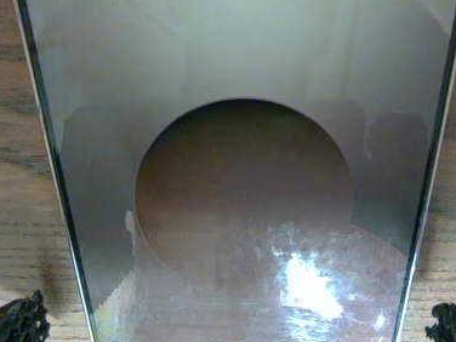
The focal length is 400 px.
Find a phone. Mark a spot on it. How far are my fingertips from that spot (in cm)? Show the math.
Where the fingertips would meet: pixel (245, 325), depth ≈ 9.5 cm
Phone: pixel (241, 84), depth ≈ 8.1 cm
Forward = object depth - fingertip depth = 8.1 - 9.5 = -1.4 cm
Right of the fingertips ≈ -0.1 cm
Down from the fingertips ≈ -5.4 cm
Straight-line distance = √(forward² + right² + down²) = √((-1.4)² + (-0.1)² + (-5.4)²) = 5.6 cm
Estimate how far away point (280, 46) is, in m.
0.078
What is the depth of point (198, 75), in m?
0.080
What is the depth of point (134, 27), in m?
0.076
